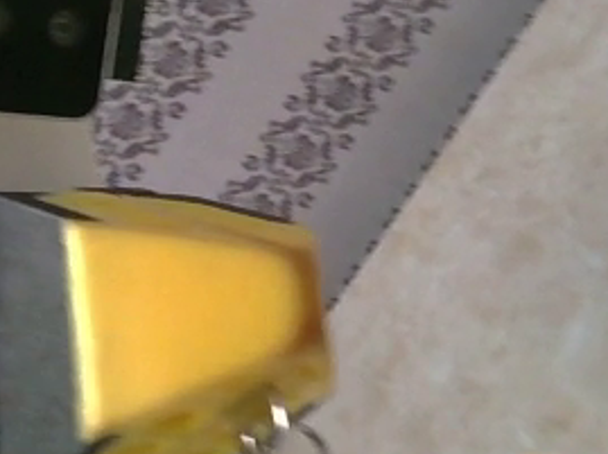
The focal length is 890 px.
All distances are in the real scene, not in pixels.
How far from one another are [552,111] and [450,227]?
103 millimetres

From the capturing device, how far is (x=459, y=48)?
762 mm

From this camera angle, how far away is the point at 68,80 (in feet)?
0.662

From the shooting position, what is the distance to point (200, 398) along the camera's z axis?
137mm

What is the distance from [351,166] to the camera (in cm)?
75.7

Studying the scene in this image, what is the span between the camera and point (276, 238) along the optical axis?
0.490 ft

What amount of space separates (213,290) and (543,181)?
1.509 ft

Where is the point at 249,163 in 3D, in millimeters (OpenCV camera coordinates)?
(-45, -53, 732)

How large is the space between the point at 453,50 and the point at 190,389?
2.182 feet

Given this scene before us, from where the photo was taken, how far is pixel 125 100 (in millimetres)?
691

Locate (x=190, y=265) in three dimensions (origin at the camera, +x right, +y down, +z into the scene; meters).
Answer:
(-0.018, 0.006, 0.137)

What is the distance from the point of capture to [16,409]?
0.504 feet

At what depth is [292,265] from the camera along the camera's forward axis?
139mm

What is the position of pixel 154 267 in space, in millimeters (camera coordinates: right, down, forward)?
(-23, 6, 137)

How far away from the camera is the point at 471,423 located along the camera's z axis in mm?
496

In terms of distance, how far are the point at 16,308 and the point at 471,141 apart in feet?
1.799
